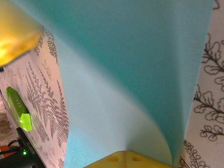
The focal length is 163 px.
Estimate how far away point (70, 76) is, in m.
0.112
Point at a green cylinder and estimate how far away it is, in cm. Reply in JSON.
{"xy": [19, 109], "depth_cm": 27.7}
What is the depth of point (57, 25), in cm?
10.2
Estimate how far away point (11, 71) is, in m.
0.272
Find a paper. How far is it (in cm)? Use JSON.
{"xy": [128, 72], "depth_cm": 7.2}
